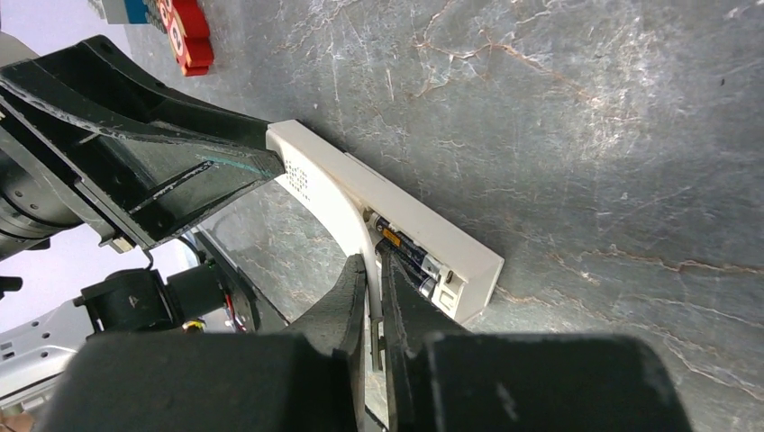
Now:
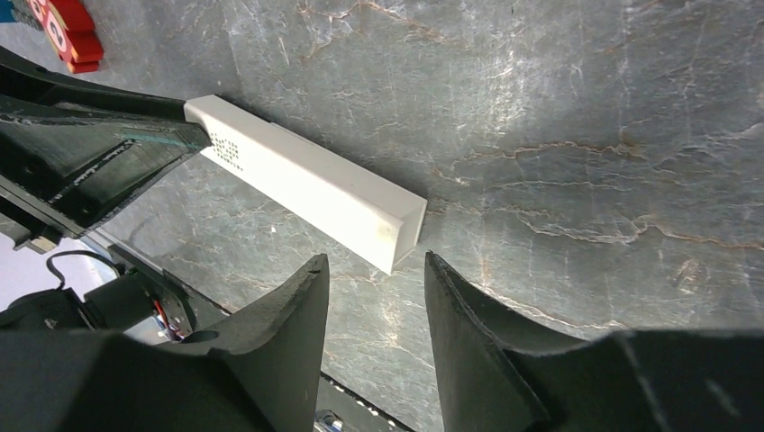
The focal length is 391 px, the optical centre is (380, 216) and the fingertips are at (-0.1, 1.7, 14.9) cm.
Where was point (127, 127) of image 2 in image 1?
[208, 149]
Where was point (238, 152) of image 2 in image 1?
[307, 182]
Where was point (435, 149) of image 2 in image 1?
[560, 232]
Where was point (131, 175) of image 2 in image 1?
[205, 195]
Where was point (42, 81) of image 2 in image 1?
[157, 94]
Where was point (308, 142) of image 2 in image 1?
[395, 188]
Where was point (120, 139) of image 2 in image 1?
[200, 159]
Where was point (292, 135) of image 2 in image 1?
[376, 176]
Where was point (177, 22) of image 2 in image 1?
[283, 39]
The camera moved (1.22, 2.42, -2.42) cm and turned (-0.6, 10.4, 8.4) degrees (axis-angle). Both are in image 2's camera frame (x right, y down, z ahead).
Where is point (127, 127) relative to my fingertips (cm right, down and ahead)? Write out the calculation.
Match in image 1: (208, 149)
Lens distortion: small
Without the rotation = (208, 149) rotated by (0.6, -10.4, -8.4) degrees = (105, 172)
Shift in y = 172 - 127 = 45 px
Pixels from centre = 172 - 216 = -44 px
Depth = (focal length * move down - pixels from centre * move ahead) / shift = (391 * 2.42 - (-44) * (-2.42)) / 45 = (946.22 - 106.48) / 45 = 839.74 / 45 = 18.7 cm
Right of the camera = (x - centre x) * depth / focal length = (127 - 380) * 18.7 / 391 = -12.1 cm
Down from the camera = (y - centre y) * depth / focal length = (127 - 216) * 18.7 / 391 = -4.3 cm
From the fingertips = (right, down, depth) - fingertips = (-12.1, -4.3, 18.7) - (-0.1, 1.7, 14.9) = (-12.0, -6.0, 3.8) cm
Would closing now pinch that exact spot? no
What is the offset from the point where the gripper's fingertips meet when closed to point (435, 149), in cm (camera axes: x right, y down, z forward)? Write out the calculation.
Match in image 1: (560, 232)
Lens distortion: small
Without the rotation = (560, 232) rotated by (0.6, -10.4, -8.4) degrees = (480, 207)
Shift in y = 207 - 149 = 58 px
Pixels from centre = 207 - 216 = -9 px
Depth = (focal length * move down - pixels from centre * move ahead) / shift = (391 * 2.42 - (-9) * (-2.42)) / 58 = (946.22 - 21.78) / 58 = 924.44 / 58 = 15.9 cm
Right of the camera = (x - centre x) * depth / focal length = (435 - 380) * 15.9 / 391 = 2.2 cm
Down from the camera = (y - centre y) * depth / focal length = (149 - 216) * 15.9 / 391 = -2.7 cm
From the fingertips = (right, down, depth) - fingertips = (2.2, -2.7, 15.9) - (-0.1, 1.7, 14.9) = (2.3, -4.4, 1.0) cm
Would closing now pinch that exact spot? no
